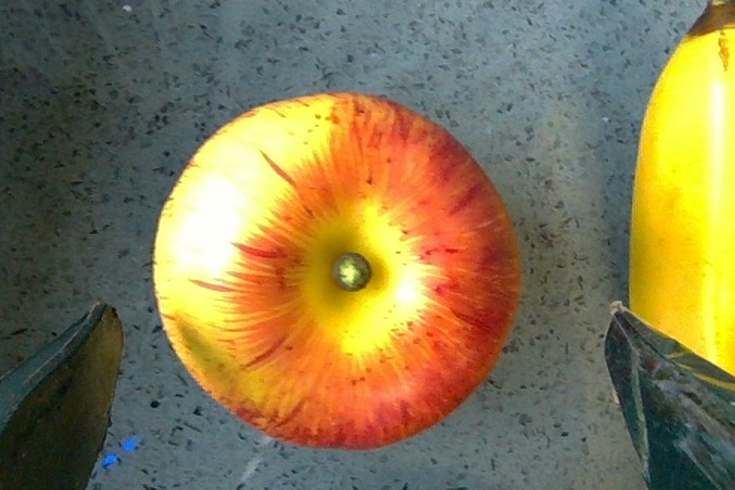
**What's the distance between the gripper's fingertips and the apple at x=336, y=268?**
about 1.1 cm

